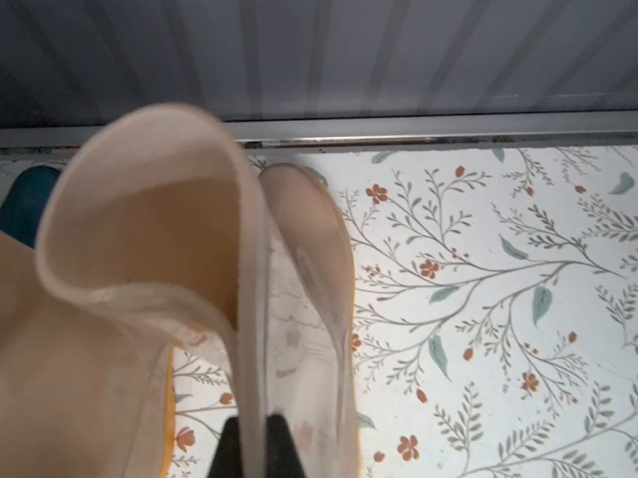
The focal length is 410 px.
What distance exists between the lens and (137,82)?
34.8 centimetres

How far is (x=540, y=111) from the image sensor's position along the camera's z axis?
0.447 metres

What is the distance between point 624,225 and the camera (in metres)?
0.406

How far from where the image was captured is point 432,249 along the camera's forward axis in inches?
15.07

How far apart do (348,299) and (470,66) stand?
0.216 metres

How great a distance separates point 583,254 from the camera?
395 millimetres

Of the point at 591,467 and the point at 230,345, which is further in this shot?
the point at 591,467

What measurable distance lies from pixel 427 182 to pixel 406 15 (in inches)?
5.62

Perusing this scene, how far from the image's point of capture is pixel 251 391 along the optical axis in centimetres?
8.1

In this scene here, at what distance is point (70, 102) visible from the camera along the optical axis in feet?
1.200

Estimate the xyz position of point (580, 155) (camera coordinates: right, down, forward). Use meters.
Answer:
(0.235, -0.074, 0.419)

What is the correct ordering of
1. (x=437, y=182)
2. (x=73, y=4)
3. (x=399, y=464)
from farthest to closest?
(x=437, y=182) → (x=399, y=464) → (x=73, y=4)

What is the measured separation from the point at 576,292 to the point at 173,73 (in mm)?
384

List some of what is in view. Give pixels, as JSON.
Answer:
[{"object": "beige boot", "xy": [161, 230]}]

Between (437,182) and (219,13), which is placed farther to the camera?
(437,182)

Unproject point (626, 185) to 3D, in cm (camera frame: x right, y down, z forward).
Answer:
(26.8, -4.7, 41.6)

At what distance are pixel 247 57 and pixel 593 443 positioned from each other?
1.267 ft

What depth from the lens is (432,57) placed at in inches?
14.11
